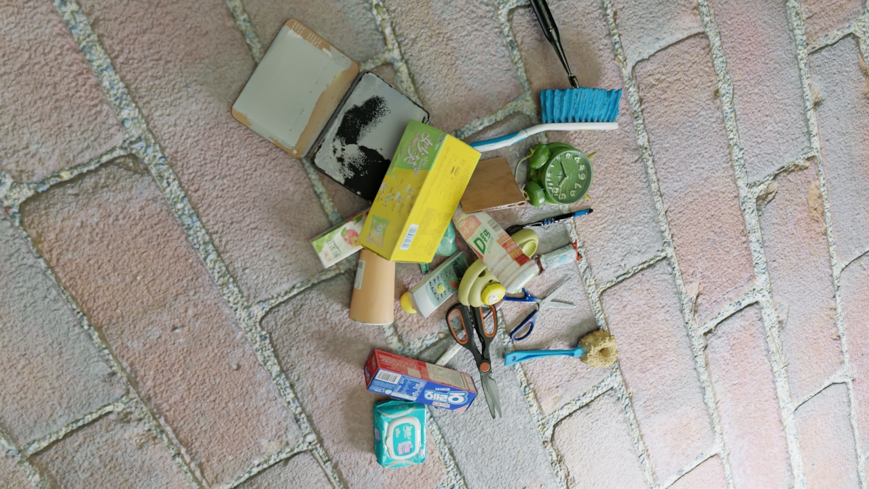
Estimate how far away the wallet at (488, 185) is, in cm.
107.6
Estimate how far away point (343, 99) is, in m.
0.926
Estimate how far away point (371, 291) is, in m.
1.020
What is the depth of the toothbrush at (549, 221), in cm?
117.7
